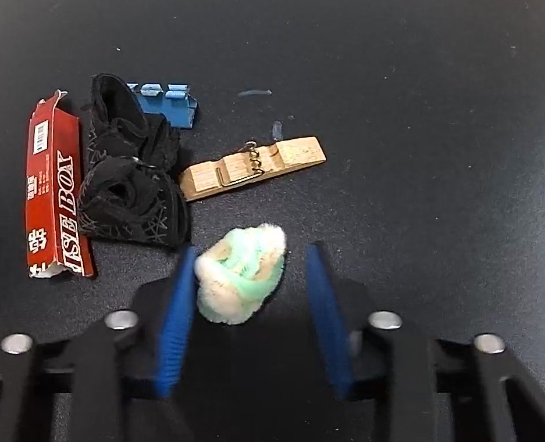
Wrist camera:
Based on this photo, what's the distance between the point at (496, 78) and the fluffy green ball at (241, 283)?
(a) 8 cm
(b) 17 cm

b

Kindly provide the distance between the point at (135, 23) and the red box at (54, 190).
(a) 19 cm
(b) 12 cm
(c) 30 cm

b

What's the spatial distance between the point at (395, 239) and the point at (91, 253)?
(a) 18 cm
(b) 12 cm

b

